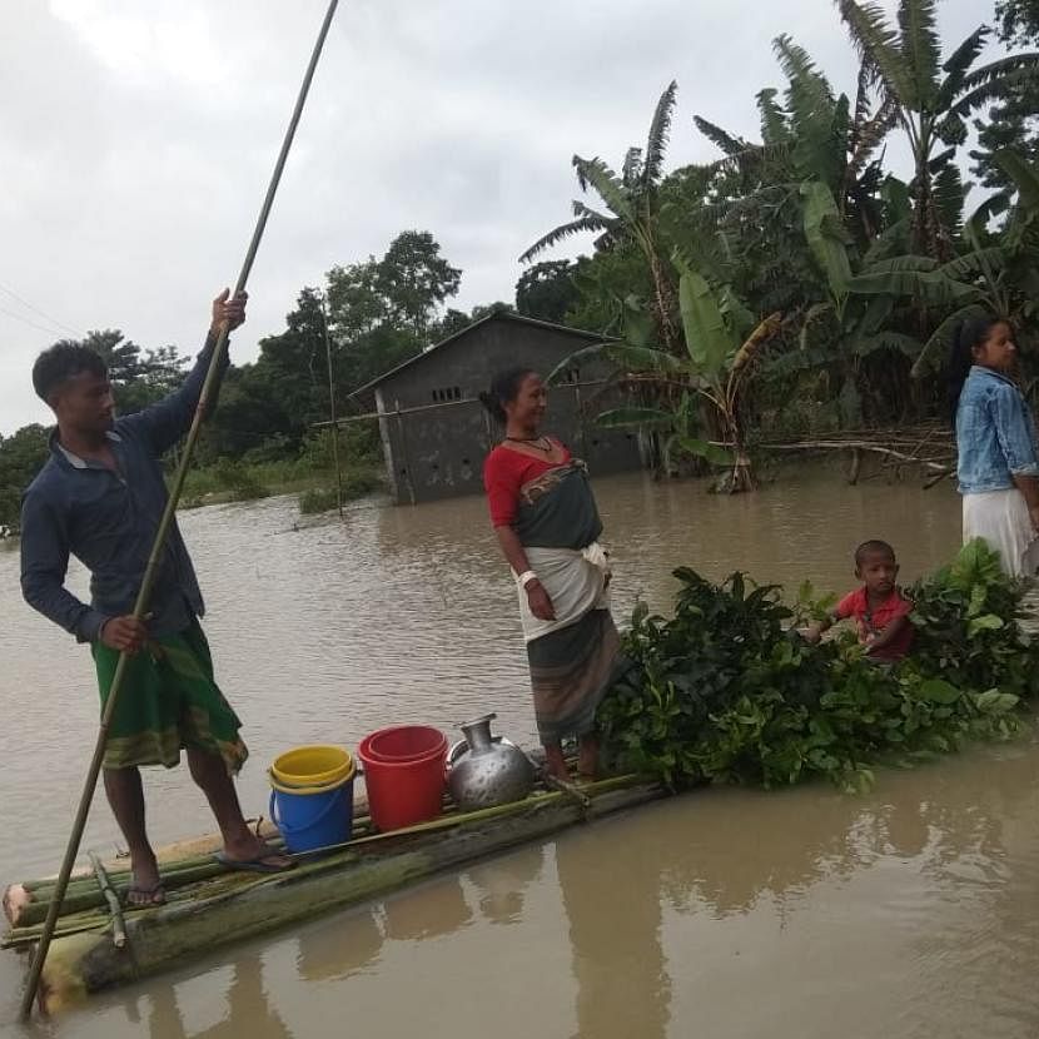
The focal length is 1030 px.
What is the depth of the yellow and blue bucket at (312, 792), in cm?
355.9
